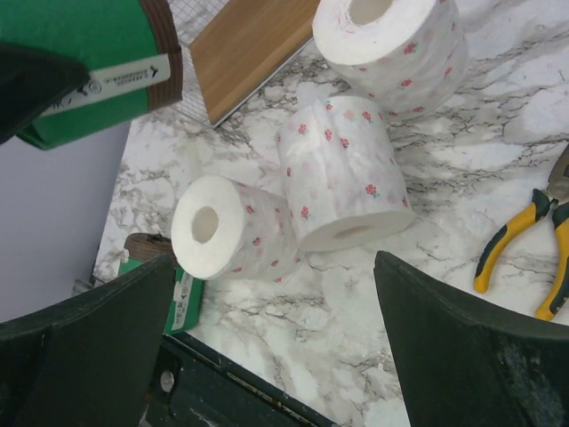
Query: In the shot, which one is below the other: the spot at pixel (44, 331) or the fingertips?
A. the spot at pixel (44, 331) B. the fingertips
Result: A. the spot at pixel (44, 331)
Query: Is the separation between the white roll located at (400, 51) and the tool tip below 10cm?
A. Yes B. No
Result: B. No
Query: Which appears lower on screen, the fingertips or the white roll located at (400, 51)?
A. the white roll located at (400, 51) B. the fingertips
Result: B. the fingertips
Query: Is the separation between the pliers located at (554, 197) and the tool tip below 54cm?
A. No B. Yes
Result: B. Yes
